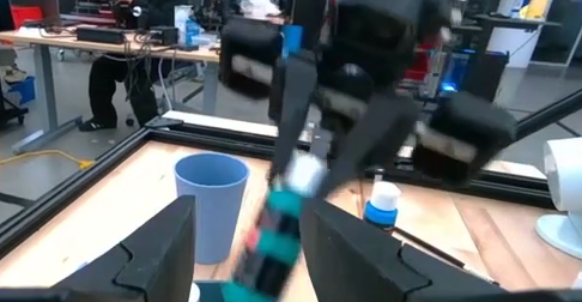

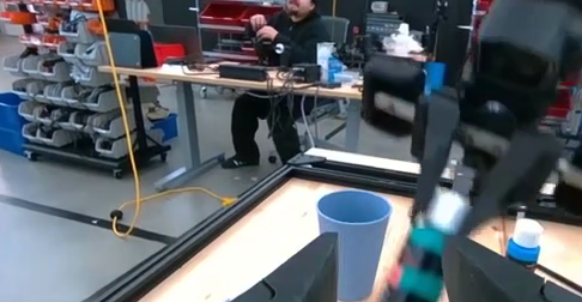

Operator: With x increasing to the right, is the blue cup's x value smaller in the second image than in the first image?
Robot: No.
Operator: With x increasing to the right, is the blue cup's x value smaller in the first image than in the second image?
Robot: Yes.
